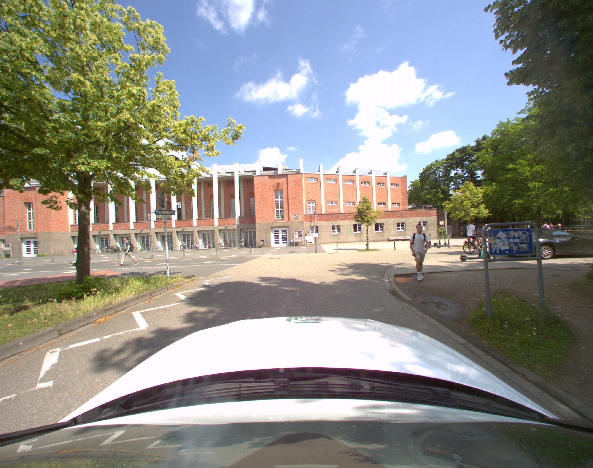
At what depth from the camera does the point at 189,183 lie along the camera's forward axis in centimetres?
796

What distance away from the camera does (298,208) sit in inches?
1089

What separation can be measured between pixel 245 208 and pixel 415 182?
1557 inches

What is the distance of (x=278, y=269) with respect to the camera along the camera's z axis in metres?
9.35

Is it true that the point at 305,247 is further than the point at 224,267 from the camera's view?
Yes

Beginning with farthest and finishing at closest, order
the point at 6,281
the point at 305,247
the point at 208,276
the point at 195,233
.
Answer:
1. the point at 195,233
2. the point at 305,247
3. the point at 6,281
4. the point at 208,276

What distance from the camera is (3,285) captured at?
779 centimetres

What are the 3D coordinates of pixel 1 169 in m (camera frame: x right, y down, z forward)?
(-6.03, -1.26, 4.47)

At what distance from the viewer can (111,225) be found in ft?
99.7

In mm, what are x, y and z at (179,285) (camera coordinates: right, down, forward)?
(-3626, 1551, 6648)

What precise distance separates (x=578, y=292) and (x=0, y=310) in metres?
12.2

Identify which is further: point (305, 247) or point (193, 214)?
point (193, 214)

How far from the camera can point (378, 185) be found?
132ft

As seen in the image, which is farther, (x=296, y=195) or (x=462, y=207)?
(x=296, y=195)

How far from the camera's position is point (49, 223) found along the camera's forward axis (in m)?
28.6

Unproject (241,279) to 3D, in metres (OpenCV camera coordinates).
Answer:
(-1.99, 1.55, 7.43)

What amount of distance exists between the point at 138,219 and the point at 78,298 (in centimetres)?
3346

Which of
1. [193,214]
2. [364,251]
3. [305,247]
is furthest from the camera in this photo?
[193,214]

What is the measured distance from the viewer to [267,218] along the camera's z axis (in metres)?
27.7

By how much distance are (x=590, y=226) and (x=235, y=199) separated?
29.6 m

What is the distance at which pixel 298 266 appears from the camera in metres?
10.2

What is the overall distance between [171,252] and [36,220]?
19265 millimetres

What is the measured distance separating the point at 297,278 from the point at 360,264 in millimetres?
3966
